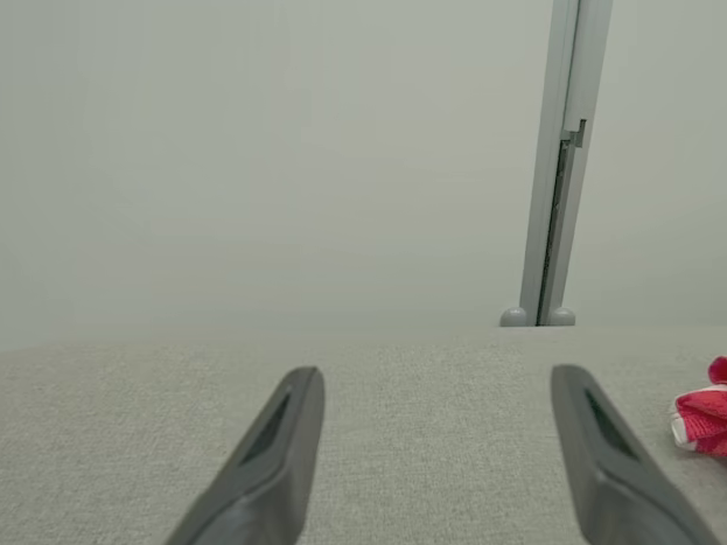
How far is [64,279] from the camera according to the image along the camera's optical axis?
814 millimetres

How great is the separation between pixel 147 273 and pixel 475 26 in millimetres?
520

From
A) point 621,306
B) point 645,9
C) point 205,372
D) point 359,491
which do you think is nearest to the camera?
point 359,491

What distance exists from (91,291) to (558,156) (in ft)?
2.115

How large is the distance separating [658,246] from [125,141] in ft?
2.330

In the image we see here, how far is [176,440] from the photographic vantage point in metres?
0.329

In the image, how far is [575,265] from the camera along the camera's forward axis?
0.790 m

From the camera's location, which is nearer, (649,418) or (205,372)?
(649,418)

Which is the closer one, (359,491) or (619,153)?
(359,491)

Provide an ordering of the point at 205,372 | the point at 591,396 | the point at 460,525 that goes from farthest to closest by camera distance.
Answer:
the point at 205,372 > the point at 460,525 > the point at 591,396

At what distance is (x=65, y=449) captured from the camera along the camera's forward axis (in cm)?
33.0

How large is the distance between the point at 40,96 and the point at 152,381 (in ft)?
1.584

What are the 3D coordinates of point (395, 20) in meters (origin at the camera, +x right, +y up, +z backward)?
(0.039, 0.287, -0.692)

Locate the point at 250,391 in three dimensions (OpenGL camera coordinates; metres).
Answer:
(-0.072, -0.078, -0.378)

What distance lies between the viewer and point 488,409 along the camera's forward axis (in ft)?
1.116

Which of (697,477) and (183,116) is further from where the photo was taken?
(183,116)

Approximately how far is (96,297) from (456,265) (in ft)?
1.597

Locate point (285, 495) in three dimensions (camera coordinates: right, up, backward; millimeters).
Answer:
(-11, -32, -81)

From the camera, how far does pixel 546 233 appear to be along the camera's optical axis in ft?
2.565

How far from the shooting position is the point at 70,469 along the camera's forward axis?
1.026ft

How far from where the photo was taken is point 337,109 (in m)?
0.728

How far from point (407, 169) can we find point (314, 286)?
204 millimetres

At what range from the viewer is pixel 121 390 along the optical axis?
1.289 feet
